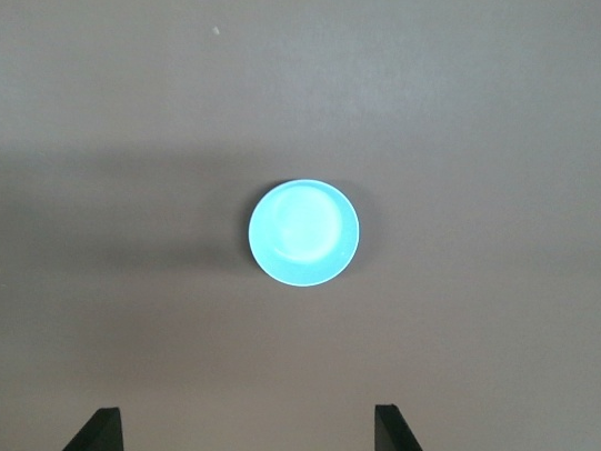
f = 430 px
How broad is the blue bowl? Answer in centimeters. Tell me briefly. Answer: Something like 12.0 cm.
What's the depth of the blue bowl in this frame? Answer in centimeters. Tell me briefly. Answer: Roughly 49.6 cm from the viewpoint.
